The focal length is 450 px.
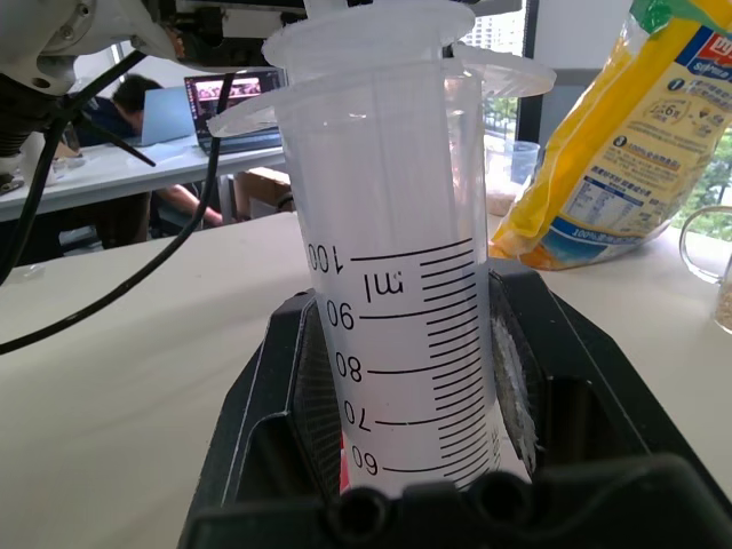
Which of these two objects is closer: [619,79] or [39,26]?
[39,26]

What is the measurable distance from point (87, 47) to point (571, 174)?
34.6cm

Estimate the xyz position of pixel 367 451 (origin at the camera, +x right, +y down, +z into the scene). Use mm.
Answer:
(1, 34, 86)

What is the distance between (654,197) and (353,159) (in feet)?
1.246

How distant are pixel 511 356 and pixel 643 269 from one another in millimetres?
436

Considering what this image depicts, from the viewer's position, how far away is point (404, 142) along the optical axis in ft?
0.231

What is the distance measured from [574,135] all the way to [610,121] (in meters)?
0.027

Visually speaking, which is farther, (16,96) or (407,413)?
(16,96)

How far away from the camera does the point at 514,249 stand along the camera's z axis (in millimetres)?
434

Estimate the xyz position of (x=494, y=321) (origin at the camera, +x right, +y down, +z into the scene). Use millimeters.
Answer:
(25, 9, 84)

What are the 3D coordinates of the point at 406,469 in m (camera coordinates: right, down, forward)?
(0.009, 0.037, 0.085)

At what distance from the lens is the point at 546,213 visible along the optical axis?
1.311ft

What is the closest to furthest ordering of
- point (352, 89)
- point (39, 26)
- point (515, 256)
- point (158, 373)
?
1. point (352, 89)
2. point (39, 26)
3. point (158, 373)
4. point (515, 256)

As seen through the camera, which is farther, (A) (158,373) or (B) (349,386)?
(A) (158,373)

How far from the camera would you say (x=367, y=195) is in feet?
0.236

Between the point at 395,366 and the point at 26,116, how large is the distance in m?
0.234

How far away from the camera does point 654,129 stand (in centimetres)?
33.2

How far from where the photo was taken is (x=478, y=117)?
75 mm

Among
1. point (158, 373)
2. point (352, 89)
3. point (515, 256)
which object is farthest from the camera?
point (515, 256)

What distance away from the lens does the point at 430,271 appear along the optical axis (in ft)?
0.245

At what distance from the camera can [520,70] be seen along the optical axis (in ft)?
0.250

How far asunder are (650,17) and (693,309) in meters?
0.229

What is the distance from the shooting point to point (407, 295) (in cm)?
7.5
